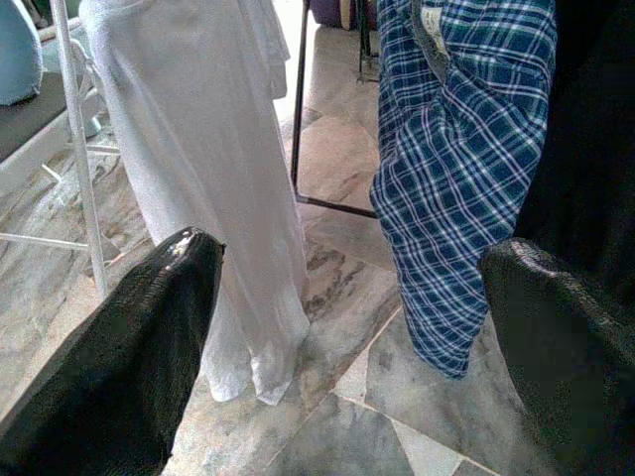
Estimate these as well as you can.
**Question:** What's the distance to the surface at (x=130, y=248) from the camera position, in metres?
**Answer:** around 1.030 m

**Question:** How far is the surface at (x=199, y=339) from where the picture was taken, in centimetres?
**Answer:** around 8.8 cm

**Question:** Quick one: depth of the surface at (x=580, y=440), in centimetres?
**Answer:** around 6.8 cm

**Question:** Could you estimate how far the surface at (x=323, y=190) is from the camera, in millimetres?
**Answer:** around 1132 mm

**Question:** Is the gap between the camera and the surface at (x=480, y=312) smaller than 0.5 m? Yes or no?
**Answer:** yes

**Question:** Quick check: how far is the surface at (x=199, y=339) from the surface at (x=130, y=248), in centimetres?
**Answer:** around 104.6 cm

